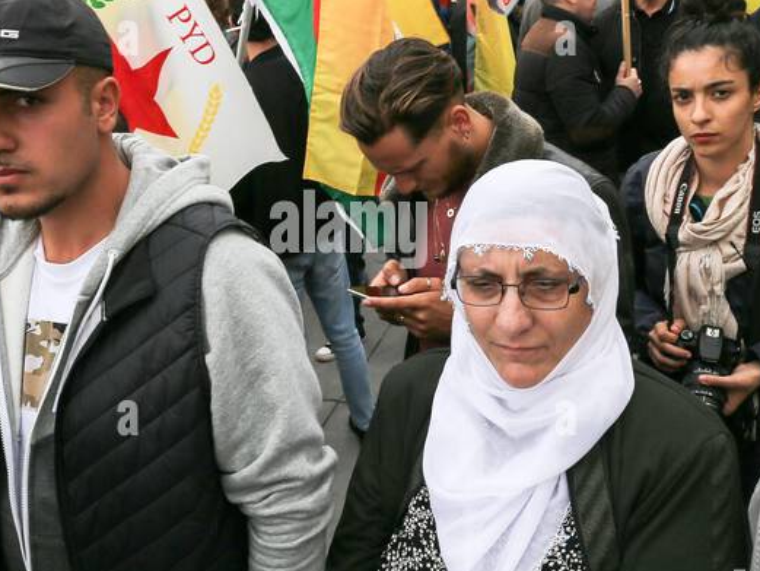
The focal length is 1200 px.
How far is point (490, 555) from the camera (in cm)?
132.7
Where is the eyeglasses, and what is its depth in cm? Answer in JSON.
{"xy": [525, 286], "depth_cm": 136.6}
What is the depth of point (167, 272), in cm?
145.1
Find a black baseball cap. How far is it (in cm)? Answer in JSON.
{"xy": [18, 41], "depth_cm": 145.6}
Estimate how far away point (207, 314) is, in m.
1.440
